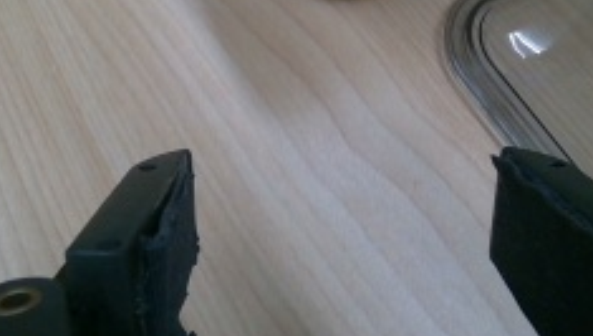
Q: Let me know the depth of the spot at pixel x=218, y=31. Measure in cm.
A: That's 18.6 centimeters.
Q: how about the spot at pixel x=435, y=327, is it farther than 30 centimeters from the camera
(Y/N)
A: N.
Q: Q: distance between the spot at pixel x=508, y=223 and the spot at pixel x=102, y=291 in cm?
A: I get 6.5 centimeters.
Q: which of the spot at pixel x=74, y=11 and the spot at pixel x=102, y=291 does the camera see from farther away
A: The spot at pixel x=74, y=11.
